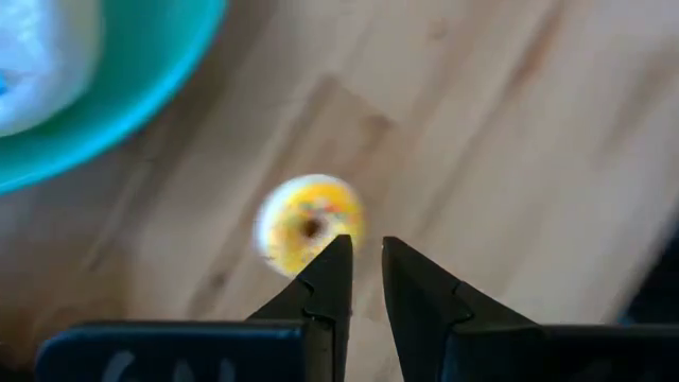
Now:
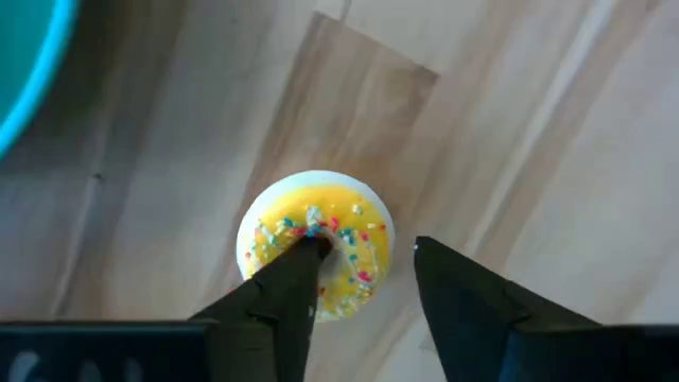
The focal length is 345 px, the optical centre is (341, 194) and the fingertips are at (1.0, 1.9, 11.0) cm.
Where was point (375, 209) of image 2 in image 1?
[354, 202]
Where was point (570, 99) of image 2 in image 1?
[482, 138]
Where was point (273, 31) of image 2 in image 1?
[296, 83]
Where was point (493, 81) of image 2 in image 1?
[429, 127]
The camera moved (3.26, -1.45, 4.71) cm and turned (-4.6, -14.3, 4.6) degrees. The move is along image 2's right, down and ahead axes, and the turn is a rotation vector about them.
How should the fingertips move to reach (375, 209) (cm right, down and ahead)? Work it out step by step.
In image 1: (354, 202)
Lens distortion: small
Corrected for the turn = (354, 202) rotated by (4.6, 14.3, -4.6) degrees = (442, 169)
Disparity in x = 442 - 375 = 67 px
Pixels from centre = 442 - 341 = 101 px
Depth = (focal length × move right - pixels from centre × move ahead) / disparity = (345 × 3.26 - 101 × 4.71) / 67 = (1124.7 - 475.71) / 67 = 648.99 / 67 = 9.7 cm
Right of the camera = (x - centre x) × depth / focal length = (375 - 341) × 9.7 / 345 = 1.0 cm
Down from the camera = (y - centre y) × depth / focal length = (209 - 194) × 9.7 / 345 = 0.4 cm
Offset = (right, down, depth) - fingertips = (1.0, 0.4, 9.7) - (1.0, 1.9, 11.0) = (0.0, -1.5, -1.3) cm
Between the fingers? no
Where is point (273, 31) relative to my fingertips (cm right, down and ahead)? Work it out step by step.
In image 1: (296, 83)
Lens distortion: small
Corrected for the turn = (296, 83) rotated by (4.6, 14.3, -4.6) degrees = (372, 53)
Disparity in x = 372 - 273 = 99 px
Pixels from centre = 372 - 341 = 31 px
Depth = (focal length × move right - pixels from centre × move ahead) / disparity = (345 × 3.26 - 31 × 4.71) / 99 = (1124.7 - 146.01) / 99 = 978.69 / 99 = 9.9 cm
Right of the camera = (x - centre x) × depth / focal length = (273 - 341) × 9.9 / 345 = -2.0 cm
Down from the camera = (y - centre y) × depth / focal length = (31 - 194) × 9.9 / 345 = -4.7 cm
Offset = (right, down, depth) - fingertips = (-2.0, -4.7, 9.9) - (1.0, 1.9, 11.0) = (-3.0, -6.6, -1.1) cm
Between the fingers? no
